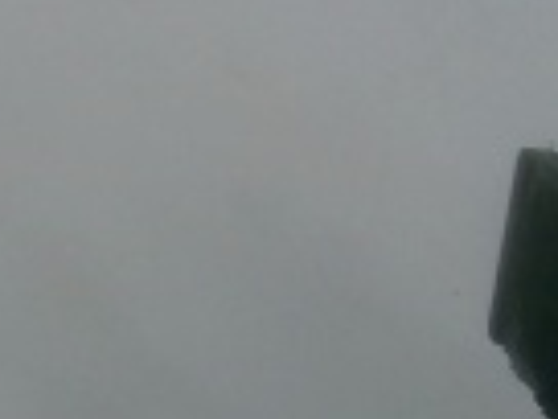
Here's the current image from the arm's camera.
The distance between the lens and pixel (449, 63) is 31 cm.
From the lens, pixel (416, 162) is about 28 cm away.
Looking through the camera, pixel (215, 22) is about 30 cm away.
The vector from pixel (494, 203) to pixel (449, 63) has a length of 6 cm.
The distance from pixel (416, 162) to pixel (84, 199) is 10 cm.
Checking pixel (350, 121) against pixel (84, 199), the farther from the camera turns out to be pixel (350, 121).
